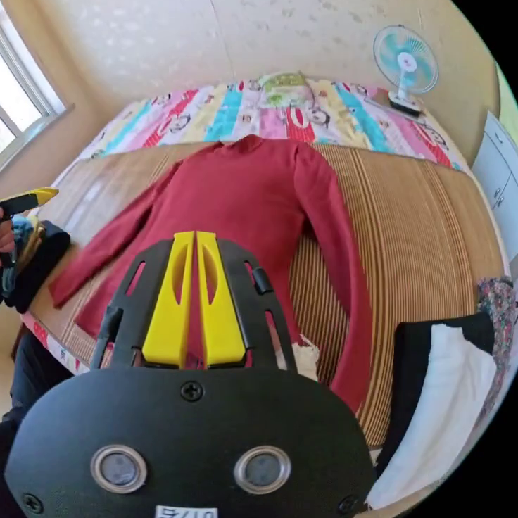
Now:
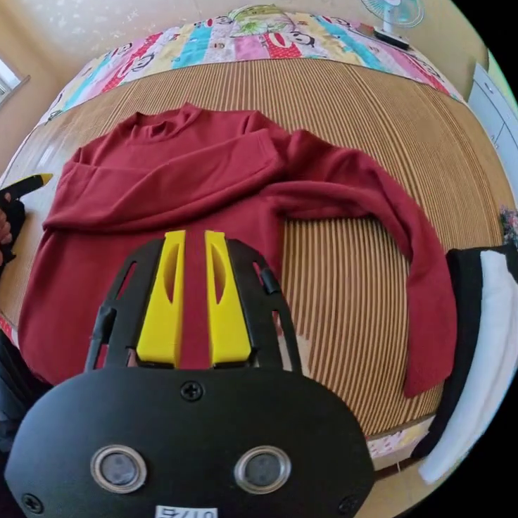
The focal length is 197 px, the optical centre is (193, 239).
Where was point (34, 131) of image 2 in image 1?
[76, 164]
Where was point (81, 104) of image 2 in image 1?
[124, 153]
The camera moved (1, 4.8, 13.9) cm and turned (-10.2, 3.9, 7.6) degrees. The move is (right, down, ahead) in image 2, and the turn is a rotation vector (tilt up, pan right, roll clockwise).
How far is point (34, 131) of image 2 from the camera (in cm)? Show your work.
In image 1: (76, 164)
Lens distortion: too large to triangulate
Estimated depth ≈ 76.5 cm
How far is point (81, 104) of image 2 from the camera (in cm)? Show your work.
In image 1: (124, 153)
Lens distortion: too large to triangulate
Estimated depth ≈ 64.0 cm
